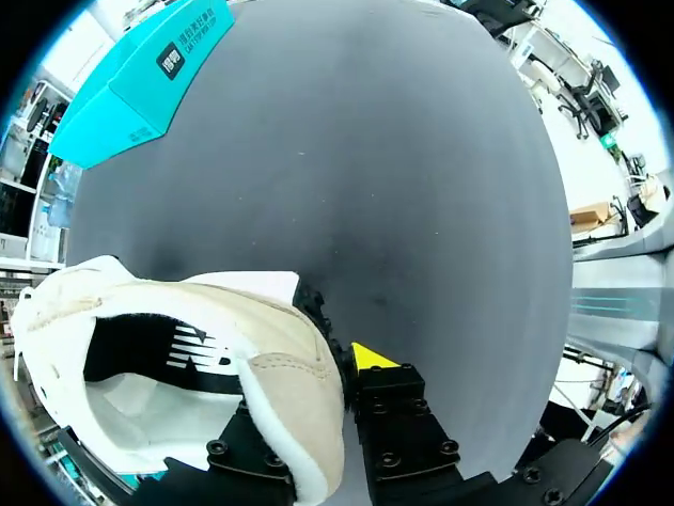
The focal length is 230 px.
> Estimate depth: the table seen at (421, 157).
22.5 centimetres
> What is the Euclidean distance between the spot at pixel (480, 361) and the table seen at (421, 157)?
24.8 centimetres
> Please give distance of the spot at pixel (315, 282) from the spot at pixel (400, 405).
15.4 centimetres
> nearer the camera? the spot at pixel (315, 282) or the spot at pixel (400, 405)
the spot at pixel (400, 405)
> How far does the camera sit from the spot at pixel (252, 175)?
22.0 centimetres
